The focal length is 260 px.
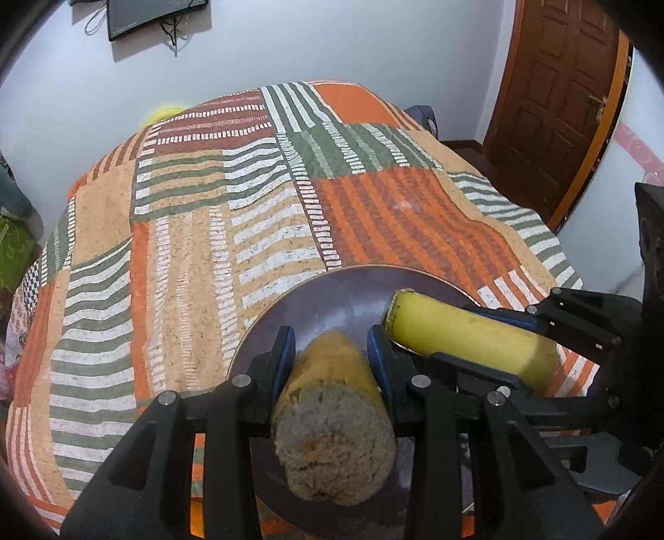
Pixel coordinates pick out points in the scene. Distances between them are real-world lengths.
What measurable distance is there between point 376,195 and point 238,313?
0.602 feet

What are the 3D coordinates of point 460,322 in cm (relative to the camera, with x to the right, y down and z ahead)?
(6.7, 2.9, 12.1)

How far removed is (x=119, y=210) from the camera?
0.219 metres

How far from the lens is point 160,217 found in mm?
229

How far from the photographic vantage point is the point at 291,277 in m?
0.199

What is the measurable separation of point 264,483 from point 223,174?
307 mm

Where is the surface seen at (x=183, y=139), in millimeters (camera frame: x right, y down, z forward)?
(-210, -182, 281)

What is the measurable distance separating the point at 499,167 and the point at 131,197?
2.179 meters

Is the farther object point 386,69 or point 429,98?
point 429,98

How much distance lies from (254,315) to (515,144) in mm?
2064

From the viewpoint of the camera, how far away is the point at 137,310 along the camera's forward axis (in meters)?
0.180

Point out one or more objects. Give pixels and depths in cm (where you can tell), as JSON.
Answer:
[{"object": "dark purple plate", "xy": [332, 299], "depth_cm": 17.3}, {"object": "wooden door", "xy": [560, 104]}, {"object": "patterned cloth", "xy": [249, 208], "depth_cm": 25.3}]

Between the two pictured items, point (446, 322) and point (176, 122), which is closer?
point (446, 322)

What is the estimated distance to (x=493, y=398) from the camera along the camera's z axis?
0.062m

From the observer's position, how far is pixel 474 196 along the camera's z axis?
0.304 m

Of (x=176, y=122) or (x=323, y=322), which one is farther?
(x=176, y=122)

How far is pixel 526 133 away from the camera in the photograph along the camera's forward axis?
122.4 cm

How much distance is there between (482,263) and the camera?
0.680 feet
